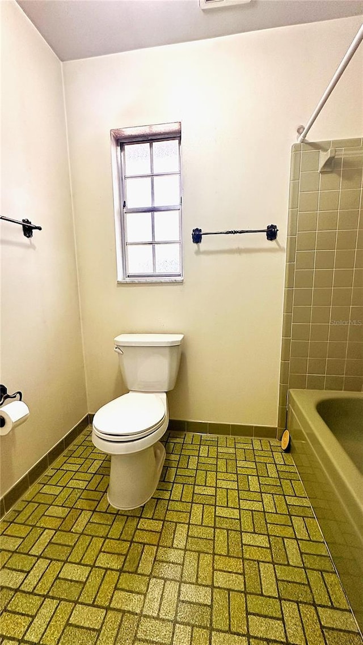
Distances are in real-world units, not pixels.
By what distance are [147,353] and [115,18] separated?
1.79m

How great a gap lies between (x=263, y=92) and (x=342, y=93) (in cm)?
41

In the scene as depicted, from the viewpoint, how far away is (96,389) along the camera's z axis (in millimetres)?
1959

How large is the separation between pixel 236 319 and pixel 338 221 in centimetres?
80

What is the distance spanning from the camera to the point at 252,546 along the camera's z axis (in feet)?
3.51

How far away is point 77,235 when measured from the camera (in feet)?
5.87

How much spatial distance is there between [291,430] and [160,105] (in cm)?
210

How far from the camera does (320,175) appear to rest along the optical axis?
1.47 metres

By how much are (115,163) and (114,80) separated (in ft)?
1.47

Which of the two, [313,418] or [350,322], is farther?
[350,322]

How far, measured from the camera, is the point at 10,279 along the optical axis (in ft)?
4.17

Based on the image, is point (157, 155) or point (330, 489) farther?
point (157, 155)

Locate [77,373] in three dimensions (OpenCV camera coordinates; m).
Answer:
(-0.73, 0.36, 1.85)

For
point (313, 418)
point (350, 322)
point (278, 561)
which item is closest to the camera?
point (278, 561)

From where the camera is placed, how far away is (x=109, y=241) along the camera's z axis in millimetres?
1749

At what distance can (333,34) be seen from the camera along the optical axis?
4.52 feet

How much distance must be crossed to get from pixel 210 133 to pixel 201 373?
1.48 meters

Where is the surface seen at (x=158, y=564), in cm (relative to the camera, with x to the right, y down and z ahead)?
(-9, 93, 101)

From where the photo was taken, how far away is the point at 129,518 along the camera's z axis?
3.96ft

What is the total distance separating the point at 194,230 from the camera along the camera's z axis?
162 centimetres

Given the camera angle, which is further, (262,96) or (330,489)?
(262,96)

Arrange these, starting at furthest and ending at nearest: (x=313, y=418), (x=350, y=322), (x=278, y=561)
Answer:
(x=350, y=322) > (x=313, y=418) > (x=278, y=561)

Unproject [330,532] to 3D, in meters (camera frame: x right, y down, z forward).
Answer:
(0.58, 0.82, 1.03)
